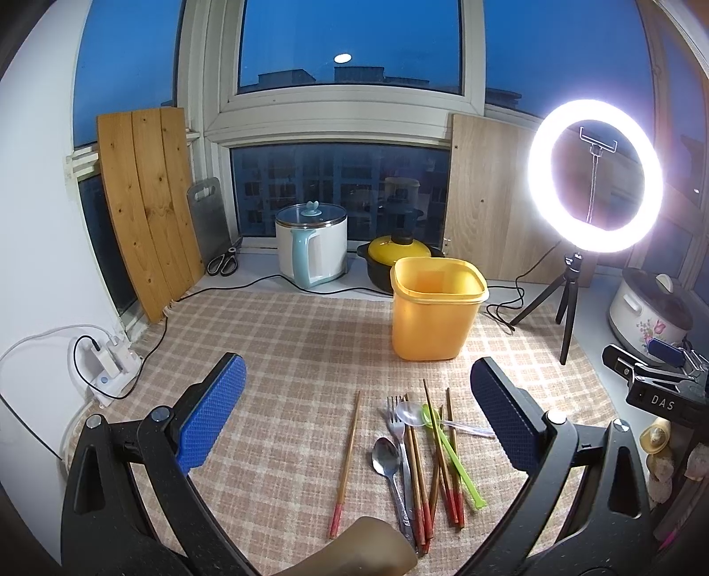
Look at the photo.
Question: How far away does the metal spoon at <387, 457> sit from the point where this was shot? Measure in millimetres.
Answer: 282

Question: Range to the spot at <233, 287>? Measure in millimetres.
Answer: 604

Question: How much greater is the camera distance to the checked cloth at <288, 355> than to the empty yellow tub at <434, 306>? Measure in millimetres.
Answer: 77

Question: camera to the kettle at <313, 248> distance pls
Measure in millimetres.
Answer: 567

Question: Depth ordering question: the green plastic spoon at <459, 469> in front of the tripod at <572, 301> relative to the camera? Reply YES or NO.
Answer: YES

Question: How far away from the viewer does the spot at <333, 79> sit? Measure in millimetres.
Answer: 541

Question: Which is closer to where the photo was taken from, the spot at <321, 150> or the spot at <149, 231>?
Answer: spot at <149, 231>

